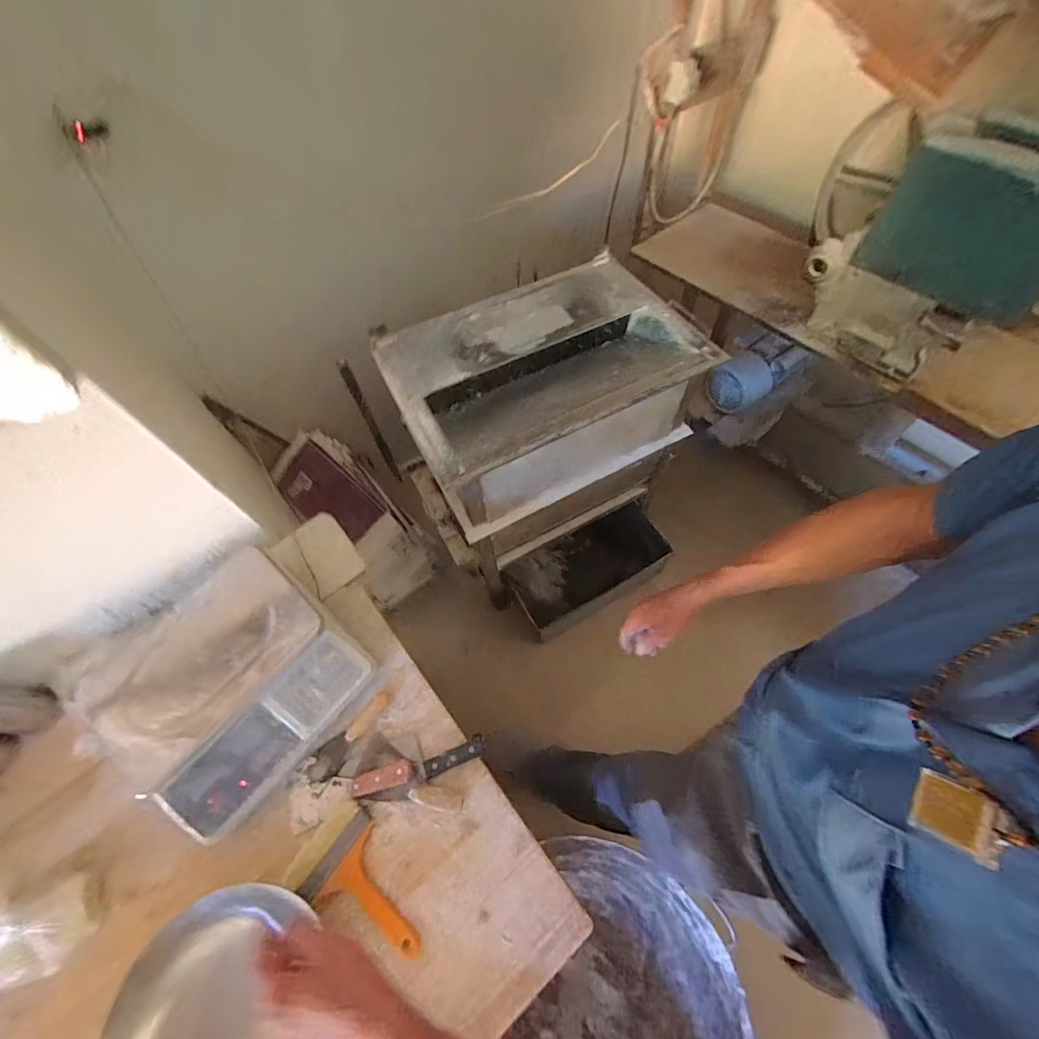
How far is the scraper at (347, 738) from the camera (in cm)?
72.2
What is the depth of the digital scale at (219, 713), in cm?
71.6
